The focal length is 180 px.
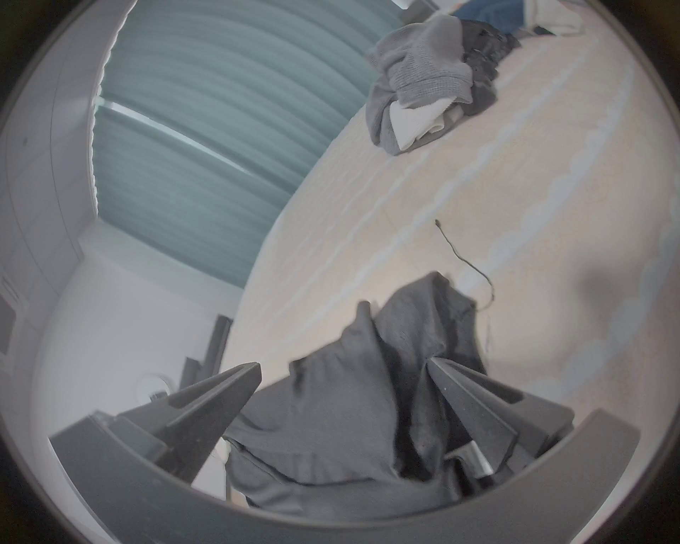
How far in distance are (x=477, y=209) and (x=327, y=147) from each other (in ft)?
4.739

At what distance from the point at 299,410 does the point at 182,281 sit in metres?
2.651

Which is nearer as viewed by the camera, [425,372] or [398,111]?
[425,372]

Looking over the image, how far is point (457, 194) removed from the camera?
0.134m

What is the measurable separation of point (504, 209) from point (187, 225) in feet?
7.874

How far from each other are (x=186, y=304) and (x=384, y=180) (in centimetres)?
263.1

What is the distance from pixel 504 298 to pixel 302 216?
1.955 ft

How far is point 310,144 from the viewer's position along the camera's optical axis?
120.5cm

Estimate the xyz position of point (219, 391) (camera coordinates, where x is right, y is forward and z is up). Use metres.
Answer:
(-0.046, 0.055, -0.045)

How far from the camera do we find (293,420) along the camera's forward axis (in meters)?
0.171

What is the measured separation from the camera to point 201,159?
118.6 cm

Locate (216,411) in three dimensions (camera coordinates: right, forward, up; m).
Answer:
(-0.046, 0.051, -0.052)

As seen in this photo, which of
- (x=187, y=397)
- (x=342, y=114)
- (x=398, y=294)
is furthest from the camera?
(x=342, y=114)

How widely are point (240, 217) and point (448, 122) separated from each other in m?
1.900

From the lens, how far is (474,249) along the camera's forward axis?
0.108m

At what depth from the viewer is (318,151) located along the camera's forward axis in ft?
4.093

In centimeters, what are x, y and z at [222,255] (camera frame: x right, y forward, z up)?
(-142.4, 201.4, 20.4)

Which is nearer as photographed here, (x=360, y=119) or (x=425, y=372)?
(x=425, y=372)

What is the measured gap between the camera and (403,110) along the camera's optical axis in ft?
0.605

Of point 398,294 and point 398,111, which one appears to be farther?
point 398,111

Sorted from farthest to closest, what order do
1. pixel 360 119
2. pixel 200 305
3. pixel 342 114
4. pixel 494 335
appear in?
pixel 200 305 → pixel 342 114 → pixel 360 119 → pixel 494 335

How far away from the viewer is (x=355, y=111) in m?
1.037

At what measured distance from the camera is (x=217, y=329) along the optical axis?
1.996 meters
